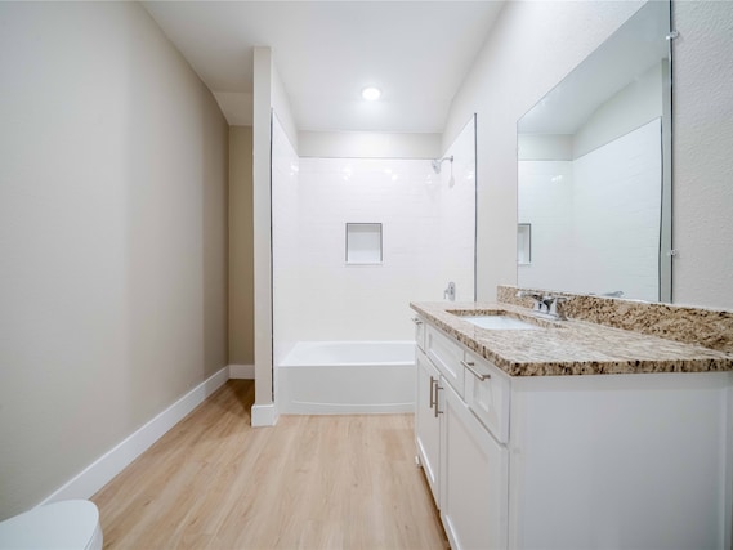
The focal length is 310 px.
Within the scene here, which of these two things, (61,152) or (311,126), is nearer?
(61,152)

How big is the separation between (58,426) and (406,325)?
2647 mm

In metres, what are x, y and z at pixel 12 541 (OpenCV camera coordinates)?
(-0.85, 0.64, 0.76)

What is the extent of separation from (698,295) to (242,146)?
351cm

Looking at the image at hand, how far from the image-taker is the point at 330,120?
3.07 m

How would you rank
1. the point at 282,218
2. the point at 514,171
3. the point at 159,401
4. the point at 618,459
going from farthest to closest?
the point at 282,218
the point at 159,401
the point at 514,171
the point at 618,459

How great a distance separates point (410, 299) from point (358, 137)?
1.83 metres

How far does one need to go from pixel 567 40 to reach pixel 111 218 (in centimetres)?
232

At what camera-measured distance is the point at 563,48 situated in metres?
1.33

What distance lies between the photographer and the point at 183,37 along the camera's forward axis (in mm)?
2080

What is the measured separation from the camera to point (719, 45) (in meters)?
0.75

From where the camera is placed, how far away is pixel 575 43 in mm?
1257

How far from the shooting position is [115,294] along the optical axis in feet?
5.40

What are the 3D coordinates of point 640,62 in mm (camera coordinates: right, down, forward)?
(864, -668, 953)

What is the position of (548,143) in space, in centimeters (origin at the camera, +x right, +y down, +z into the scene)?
(86, -62, 144)

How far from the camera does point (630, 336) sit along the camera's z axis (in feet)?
3.02

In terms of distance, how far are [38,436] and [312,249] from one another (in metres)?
2.34

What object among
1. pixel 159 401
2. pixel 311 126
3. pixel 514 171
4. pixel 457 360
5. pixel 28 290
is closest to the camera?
pixel 457 360

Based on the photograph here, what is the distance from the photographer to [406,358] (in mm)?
3050

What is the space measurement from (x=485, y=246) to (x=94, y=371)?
91.3 inches

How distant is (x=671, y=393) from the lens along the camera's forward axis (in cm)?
69
